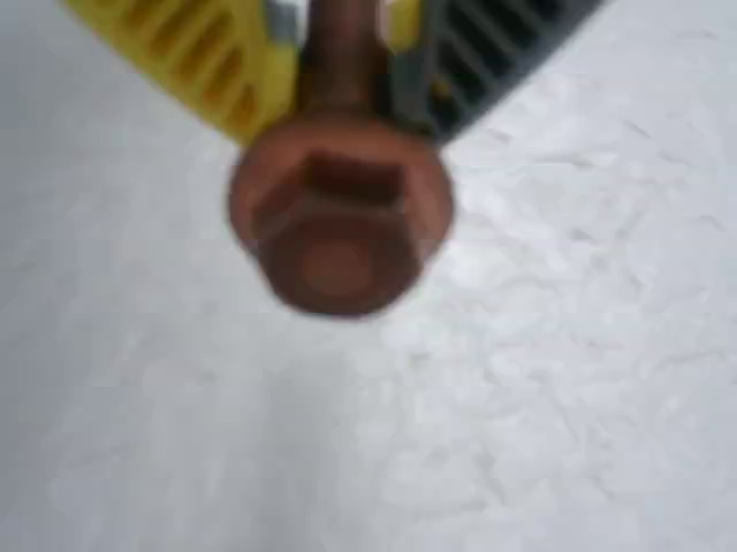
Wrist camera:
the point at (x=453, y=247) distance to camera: 19 cm
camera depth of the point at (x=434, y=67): 8 cm
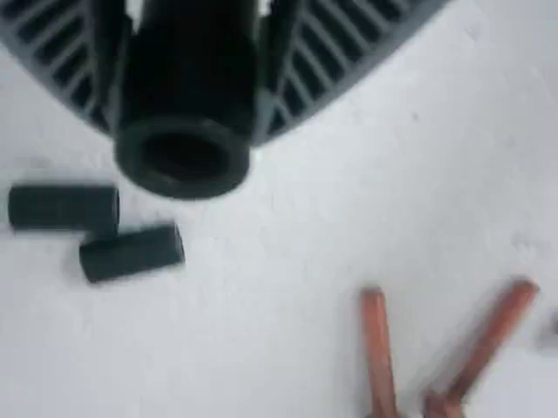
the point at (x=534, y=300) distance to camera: 23 cm
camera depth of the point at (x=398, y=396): 22 cm
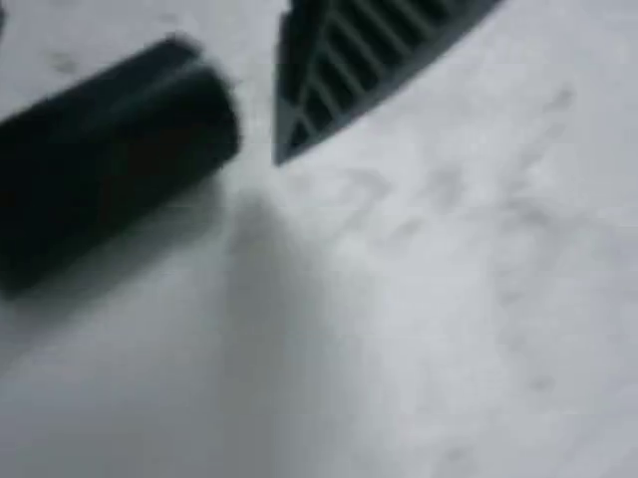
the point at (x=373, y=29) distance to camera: 7 cm
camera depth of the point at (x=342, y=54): 7 cm
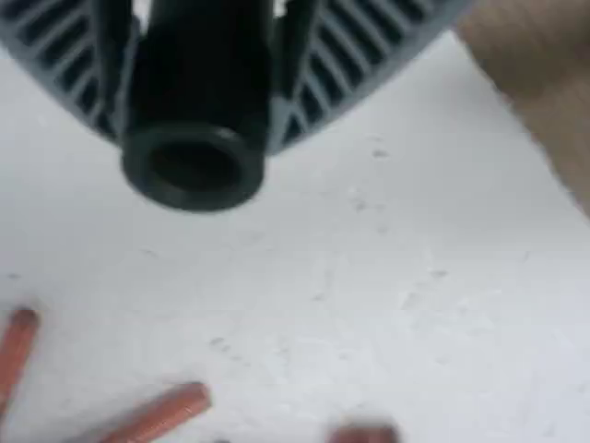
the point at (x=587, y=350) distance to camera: 21 cm
